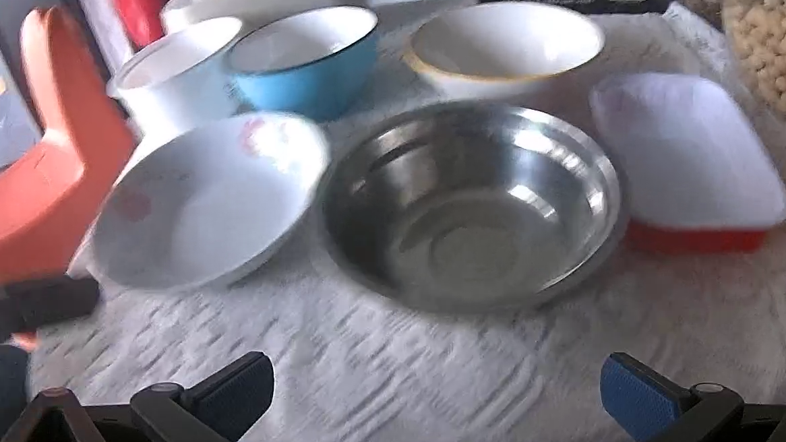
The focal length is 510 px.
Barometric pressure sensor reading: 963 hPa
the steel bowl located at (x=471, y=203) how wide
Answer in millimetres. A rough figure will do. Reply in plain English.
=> Around 160 millimeters, I'd say.
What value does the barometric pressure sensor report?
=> The barometric pressure sensor reports 963 hPa.
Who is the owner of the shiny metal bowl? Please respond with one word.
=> Unknown
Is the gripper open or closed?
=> The gripper is open.
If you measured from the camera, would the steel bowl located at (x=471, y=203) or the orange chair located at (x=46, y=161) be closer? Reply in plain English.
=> The steel bowl, it seems.
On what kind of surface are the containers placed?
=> They are placed on a light-coloured, textured cloth covering.
